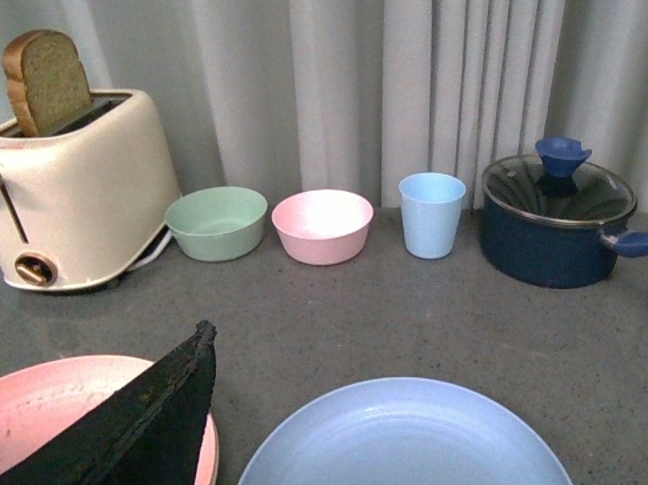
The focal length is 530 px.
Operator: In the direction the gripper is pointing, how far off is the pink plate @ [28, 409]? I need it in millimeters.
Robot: 204
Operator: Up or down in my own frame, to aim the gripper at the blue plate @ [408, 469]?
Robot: down
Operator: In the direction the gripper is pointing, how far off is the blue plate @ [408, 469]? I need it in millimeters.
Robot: 167
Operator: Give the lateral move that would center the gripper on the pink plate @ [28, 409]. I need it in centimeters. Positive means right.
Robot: -28.6
